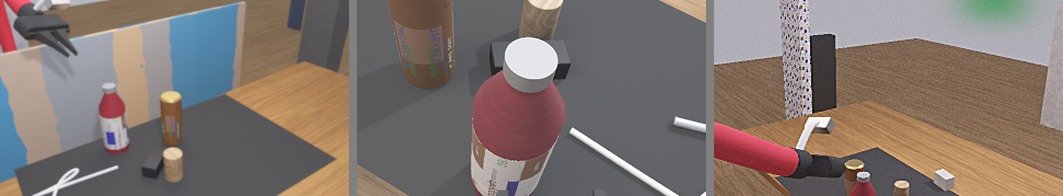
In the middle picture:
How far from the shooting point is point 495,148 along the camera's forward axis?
0.795 feet

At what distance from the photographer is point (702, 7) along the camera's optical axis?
1.764 ft

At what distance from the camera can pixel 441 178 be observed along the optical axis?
13.51 inches

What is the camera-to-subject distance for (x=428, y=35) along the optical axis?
32.4 centimetres

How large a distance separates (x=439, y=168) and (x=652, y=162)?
213 mm

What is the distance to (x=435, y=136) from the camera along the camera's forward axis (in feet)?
1.198

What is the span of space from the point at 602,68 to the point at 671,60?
0.319 ft

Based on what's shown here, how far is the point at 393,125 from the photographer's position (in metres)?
0.365

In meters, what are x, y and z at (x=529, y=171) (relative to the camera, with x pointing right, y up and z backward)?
(-0.002, -0.053, -0.269)

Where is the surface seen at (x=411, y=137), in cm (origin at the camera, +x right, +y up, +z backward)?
(-11.4, -3.8, -36.1)

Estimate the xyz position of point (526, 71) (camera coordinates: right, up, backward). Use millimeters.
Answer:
(-3, 14, -203)

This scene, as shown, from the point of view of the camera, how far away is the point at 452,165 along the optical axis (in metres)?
0.351

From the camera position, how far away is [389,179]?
33.6cm

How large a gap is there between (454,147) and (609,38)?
241mm

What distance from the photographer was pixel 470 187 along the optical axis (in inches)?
13.48
